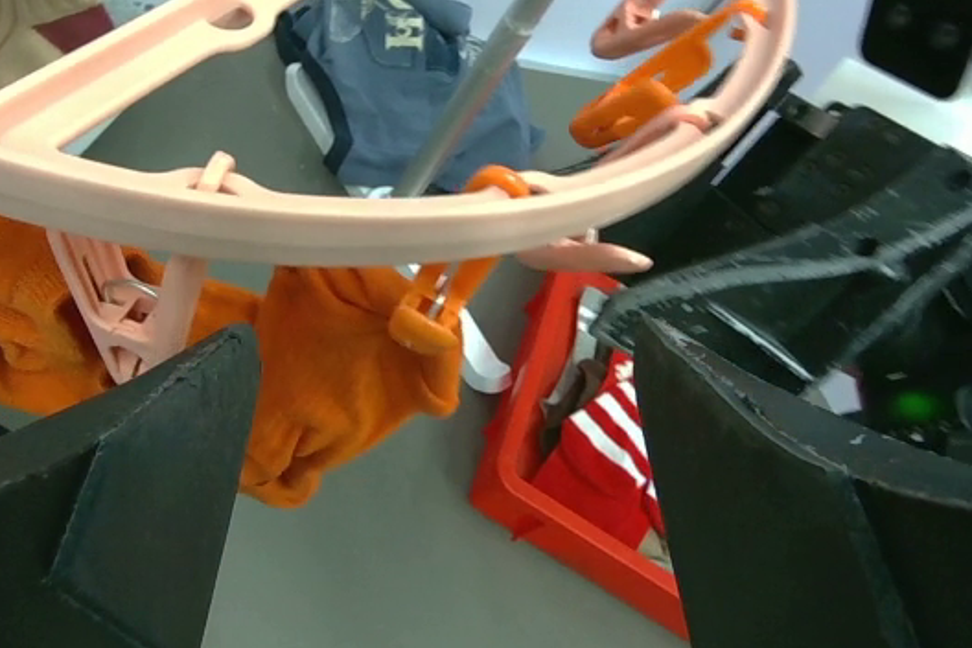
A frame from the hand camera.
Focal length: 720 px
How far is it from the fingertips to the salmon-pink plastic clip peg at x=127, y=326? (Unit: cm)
8.1
